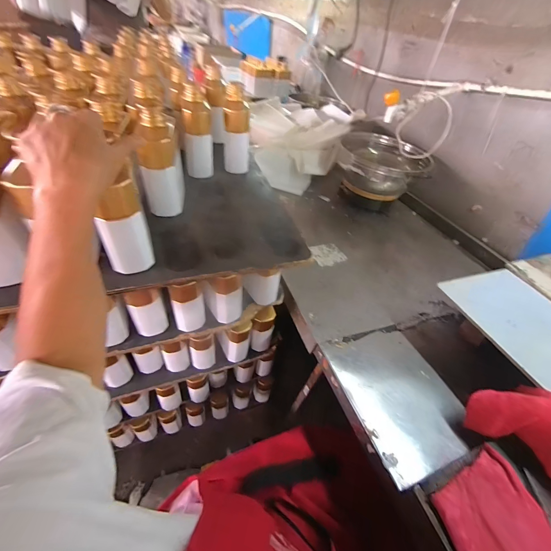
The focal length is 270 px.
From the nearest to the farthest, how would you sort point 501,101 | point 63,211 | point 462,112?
point 63,211 → point 501,101 → point 462,112

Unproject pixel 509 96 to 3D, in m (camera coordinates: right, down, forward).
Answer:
(0.652, -0.502, 0.753)

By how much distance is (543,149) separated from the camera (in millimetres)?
731

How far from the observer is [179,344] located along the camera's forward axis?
0.59 meters

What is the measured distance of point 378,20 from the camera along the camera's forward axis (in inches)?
42.67

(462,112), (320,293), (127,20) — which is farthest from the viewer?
(127,20)

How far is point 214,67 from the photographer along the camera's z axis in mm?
1863

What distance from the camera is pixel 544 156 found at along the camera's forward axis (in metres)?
0.73

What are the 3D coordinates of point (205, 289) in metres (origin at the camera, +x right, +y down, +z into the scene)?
(-0.123, 0.023, 0.474)

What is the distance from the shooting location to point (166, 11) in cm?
108.0

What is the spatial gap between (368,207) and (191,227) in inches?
29.60

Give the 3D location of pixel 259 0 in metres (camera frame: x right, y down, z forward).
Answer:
(-0.122, -2.055, 1.917)

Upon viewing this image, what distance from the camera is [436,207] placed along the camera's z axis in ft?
3.38

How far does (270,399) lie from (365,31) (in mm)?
1559

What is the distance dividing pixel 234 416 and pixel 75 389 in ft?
2.83

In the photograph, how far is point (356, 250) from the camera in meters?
0.85

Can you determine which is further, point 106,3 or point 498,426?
point 106,3

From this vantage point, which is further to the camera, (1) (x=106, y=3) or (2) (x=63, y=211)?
(1) (x=106, y=3)

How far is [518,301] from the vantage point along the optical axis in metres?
0.59

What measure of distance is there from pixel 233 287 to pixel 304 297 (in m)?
0.23

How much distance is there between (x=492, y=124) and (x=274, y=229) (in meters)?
0.81

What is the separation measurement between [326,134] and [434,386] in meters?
0.81

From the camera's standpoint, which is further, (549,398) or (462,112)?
(462,112)
